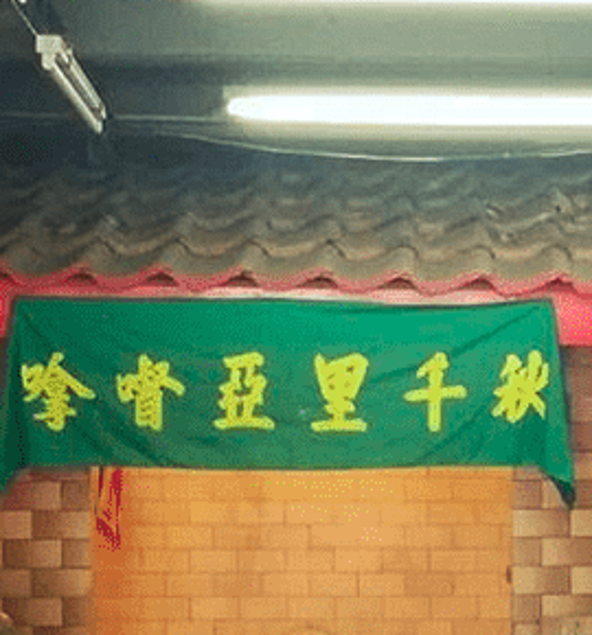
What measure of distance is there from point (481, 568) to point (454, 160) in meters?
3.30

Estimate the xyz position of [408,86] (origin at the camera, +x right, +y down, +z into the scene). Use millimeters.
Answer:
(523, -1065, 8929)

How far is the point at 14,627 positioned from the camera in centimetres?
1035

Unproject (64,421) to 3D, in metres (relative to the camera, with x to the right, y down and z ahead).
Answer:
(-1.17, 0.53, 9.64)

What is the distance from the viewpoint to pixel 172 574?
1310 centimetres

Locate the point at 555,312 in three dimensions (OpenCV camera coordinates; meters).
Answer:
(1.31, -0.03, 9.63)

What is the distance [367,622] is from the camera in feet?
42.8

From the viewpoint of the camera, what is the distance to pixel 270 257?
982cm

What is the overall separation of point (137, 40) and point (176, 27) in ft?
0.59

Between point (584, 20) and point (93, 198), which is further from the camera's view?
point (93, 198)

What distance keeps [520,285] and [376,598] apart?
13.5ft

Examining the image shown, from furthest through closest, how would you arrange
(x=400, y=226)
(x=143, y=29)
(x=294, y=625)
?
(x=294, y=625) → (x=400, y=226) → (x=143, y=29)

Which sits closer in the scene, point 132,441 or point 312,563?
point 132,441

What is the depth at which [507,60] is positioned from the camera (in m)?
8.42

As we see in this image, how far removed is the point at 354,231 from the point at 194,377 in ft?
4.08

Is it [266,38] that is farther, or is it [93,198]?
[93,198]

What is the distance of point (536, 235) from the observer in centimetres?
1012

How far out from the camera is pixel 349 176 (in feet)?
36.4

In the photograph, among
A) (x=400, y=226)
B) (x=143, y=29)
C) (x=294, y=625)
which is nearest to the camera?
(x=143, y=29)

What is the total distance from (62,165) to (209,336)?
78.0 inches

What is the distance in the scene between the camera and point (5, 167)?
1106 centimetres

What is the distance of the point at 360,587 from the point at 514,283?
13.4ft

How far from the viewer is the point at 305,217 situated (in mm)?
10373
